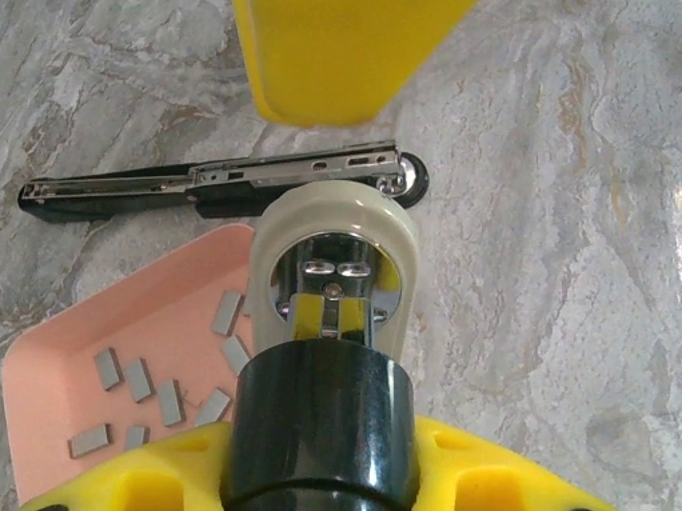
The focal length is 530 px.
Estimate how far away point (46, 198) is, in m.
0.369
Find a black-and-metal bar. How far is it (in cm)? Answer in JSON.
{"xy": [222, 184], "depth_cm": 33.0}
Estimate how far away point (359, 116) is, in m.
0.074
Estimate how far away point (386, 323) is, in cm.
11.3
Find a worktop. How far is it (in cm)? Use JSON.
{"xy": [569, 271], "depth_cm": 28.2}
